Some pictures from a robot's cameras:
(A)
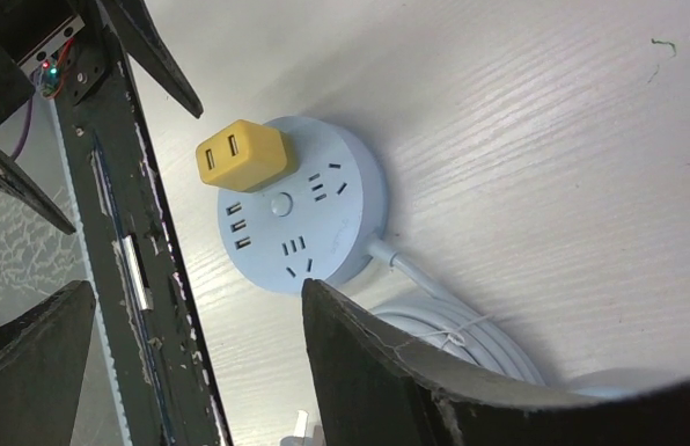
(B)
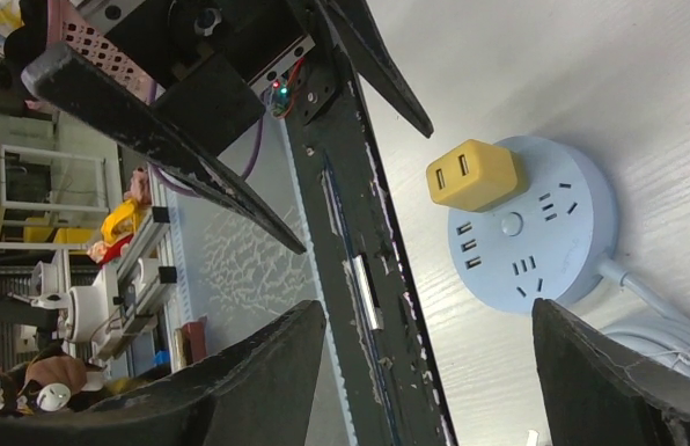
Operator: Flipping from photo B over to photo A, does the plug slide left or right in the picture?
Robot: left
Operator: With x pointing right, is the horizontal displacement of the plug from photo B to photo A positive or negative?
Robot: negative
